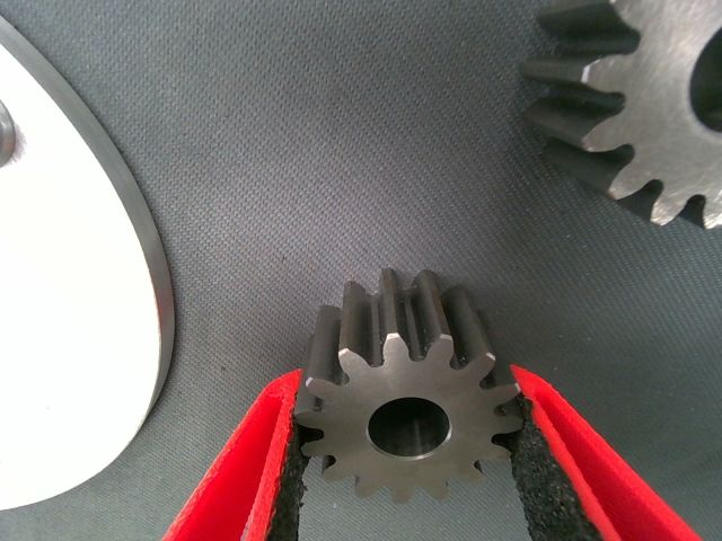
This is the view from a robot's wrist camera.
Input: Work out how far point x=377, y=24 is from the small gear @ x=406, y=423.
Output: 7.5 centimeters.
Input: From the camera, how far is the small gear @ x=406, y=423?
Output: 9.0 centimeters.
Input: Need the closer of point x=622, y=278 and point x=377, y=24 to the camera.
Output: Point x=377, y=24.
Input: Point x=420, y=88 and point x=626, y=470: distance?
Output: 7.0 centimeters.
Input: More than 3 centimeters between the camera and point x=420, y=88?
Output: Yes.
